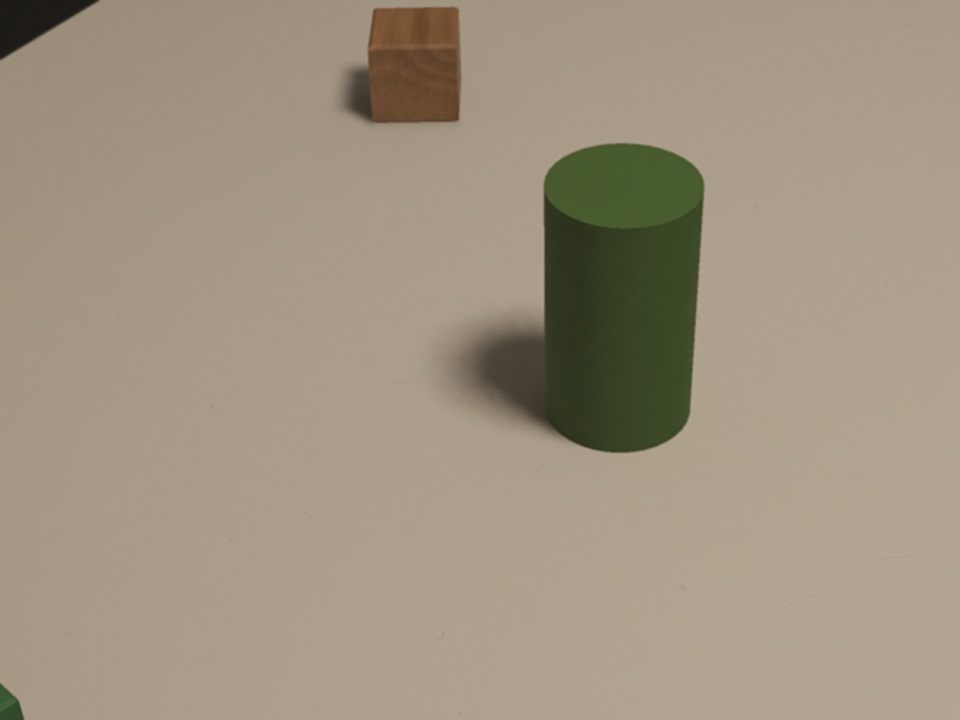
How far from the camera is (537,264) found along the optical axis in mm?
603

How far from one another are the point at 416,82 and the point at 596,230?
220 mm

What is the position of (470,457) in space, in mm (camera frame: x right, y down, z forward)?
(-3, 30, 521)

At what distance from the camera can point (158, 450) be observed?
20.79 inches

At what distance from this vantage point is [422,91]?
674mm

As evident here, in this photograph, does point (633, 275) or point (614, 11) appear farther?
point (614, 11)

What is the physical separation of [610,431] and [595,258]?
0.063 m

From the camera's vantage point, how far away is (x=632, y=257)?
0.477 m

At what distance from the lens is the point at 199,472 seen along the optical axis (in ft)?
1.704

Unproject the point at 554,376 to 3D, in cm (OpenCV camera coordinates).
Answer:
(2.3, 0.5, 51.8)

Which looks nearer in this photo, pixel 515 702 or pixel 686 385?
pixel 515 702

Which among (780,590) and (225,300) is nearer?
(780,590)

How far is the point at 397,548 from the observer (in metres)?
0.491

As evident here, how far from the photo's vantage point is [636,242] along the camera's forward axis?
47.3cm

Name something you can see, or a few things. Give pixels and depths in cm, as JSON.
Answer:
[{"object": "block", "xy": [415, 64], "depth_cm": 66.7}]

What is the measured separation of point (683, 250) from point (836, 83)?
0.819 feet

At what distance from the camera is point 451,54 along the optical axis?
26.15 inches

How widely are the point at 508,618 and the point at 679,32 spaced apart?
1.168ft
